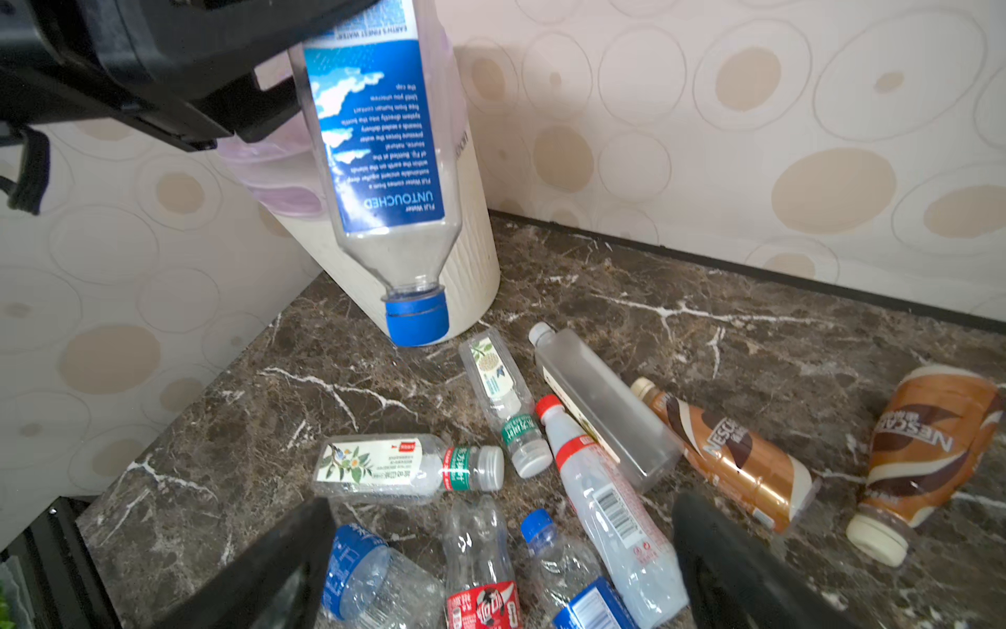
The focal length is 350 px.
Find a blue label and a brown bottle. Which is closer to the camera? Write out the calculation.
Blue label: at (354, 540), depth ≈ 33.6 cm
Brown bottle: at (760, 477), depth ≈ 28.9 cm
Comparison: 28.9 < 33.6
Answer: brown bottle
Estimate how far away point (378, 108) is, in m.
0.134
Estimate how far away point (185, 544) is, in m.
0.429
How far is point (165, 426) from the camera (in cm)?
59.9
